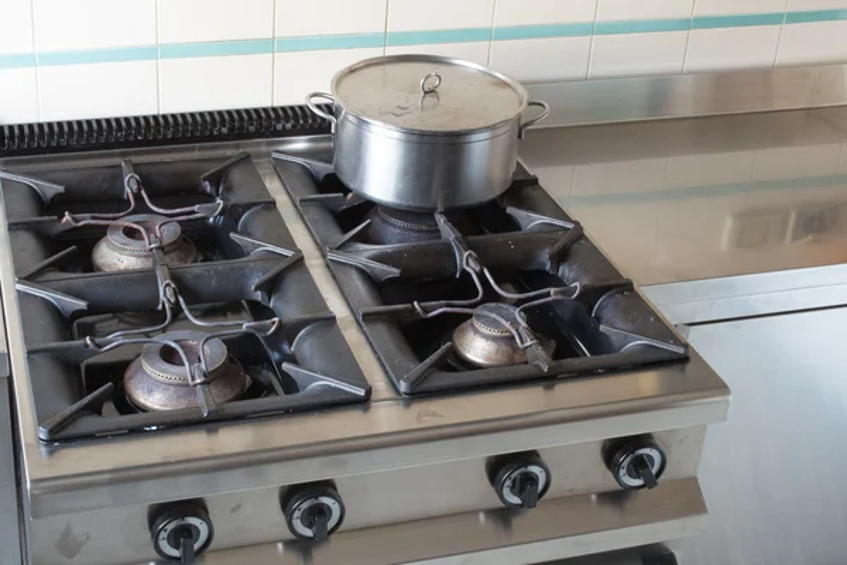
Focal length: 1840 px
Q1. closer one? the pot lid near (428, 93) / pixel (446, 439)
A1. Comparing how far the pot lid near (428, 93) and pixel (446, 439) are from the camera, the nearer is pixel (446, 439).

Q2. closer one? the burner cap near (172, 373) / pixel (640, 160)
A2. Comparing how far the burner cap near (172, 373) and pixel (640, 160) are from the camera, the nearer is the burner cap near (172, 373).

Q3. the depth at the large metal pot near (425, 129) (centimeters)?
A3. The camera sees the large metal pot near (425, 129) at a depth of 246.8 cm.

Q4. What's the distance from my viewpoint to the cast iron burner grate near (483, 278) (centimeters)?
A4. The distance between the lens and the cast iron burner grate near (483, 278) is 246.1 cm.

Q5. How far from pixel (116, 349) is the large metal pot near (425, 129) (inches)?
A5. The direct distance between the large metal pot near (425, 129) and pixel (116, 349) works out to 20.1 in.

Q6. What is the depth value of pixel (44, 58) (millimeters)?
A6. From the viewpoint of this photo, pixel (44, 58) is 2703 mm away.

